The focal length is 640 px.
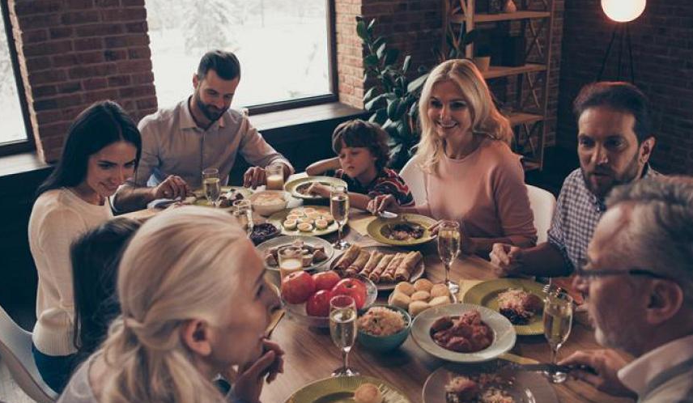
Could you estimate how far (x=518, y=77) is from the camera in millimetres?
5344

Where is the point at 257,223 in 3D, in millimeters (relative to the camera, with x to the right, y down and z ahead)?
(-353, 89, 2564)

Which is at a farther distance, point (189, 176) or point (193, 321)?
point (189, 176)

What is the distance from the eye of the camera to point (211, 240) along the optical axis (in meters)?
1.13

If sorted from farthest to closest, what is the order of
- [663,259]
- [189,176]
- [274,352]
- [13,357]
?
[189,176] > [13,357] > [274,352] > [663,259]

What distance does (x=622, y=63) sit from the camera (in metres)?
5.35

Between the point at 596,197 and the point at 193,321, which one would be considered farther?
the point at 596,197

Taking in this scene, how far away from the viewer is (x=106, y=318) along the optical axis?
61.1 inches

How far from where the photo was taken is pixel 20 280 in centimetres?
372

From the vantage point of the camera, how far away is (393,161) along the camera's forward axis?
4.27 m

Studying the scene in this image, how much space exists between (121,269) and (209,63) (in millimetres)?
2160

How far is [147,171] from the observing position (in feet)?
11.0

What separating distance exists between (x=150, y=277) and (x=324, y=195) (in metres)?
1.72

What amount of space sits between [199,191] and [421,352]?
5.57 ft

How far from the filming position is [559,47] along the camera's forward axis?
227 inches

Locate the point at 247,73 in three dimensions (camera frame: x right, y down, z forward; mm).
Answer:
(-703, -911, 4597)

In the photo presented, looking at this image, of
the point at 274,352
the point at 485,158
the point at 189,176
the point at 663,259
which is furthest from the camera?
the point at 189,176

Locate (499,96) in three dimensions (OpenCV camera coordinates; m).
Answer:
(1.27, -0.87, 5.30)

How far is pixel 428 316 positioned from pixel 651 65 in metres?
4.29

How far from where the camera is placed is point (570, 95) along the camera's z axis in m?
5.82

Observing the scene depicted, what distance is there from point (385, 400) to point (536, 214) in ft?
4.75

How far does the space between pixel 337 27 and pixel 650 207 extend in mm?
3914

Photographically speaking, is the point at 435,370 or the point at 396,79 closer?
the point at 435,370
